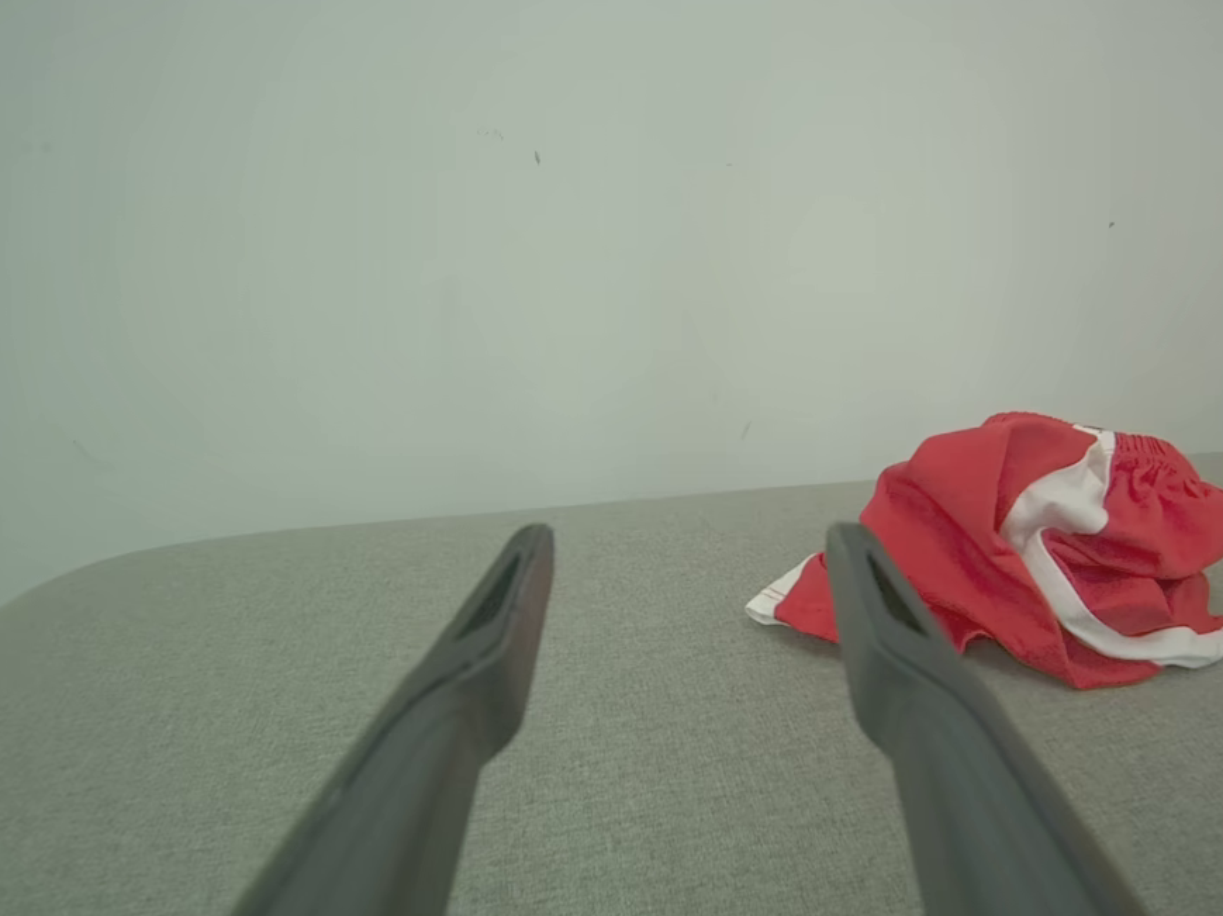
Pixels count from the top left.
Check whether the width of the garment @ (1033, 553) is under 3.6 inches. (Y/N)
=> N
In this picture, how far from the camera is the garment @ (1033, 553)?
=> 12.0 inches
